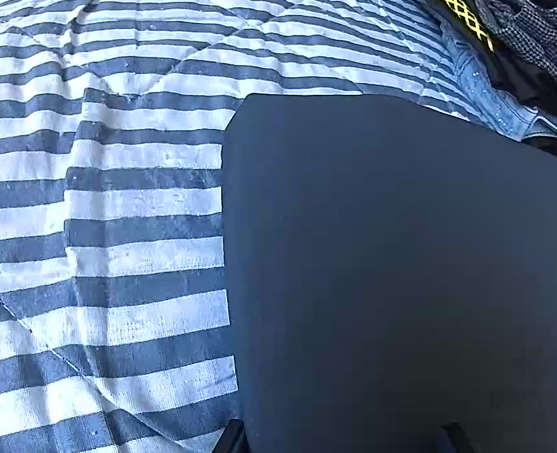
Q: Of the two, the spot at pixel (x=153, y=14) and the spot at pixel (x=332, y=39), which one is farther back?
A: The spot at pixel (x=332, y=39)
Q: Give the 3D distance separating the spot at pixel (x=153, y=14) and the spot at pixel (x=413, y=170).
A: 0.178 m
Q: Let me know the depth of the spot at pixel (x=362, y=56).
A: 0.262 m
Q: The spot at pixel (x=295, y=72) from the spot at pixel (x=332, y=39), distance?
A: 0.061 m
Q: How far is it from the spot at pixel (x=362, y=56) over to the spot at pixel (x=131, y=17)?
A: 0.152 m
